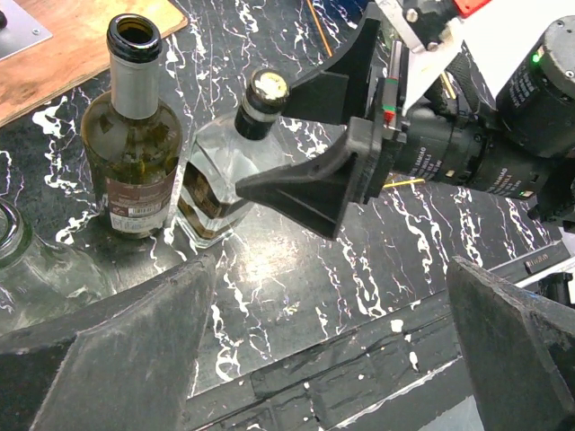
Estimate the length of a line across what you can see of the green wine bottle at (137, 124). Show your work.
Physical span ≈ 7.0 cm
Edge pixels: (82, 137), (176, 116)
Span in the image = √((176 − 82)² + (137 − 116)²) = 96 px
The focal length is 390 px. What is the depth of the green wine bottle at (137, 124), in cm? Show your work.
Distance from the camera = focal length × physical span / span in the image = 390 × 7.0 / 96 = 28.4 cm
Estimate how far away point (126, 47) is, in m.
0.214
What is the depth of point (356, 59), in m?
0.276
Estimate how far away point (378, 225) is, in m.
0.613
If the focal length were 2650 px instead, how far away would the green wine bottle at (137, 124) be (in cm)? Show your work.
Distance from the camera = focal length × physical span / span in the image = 2650 × 7.0 / 96 = 193.2 cm
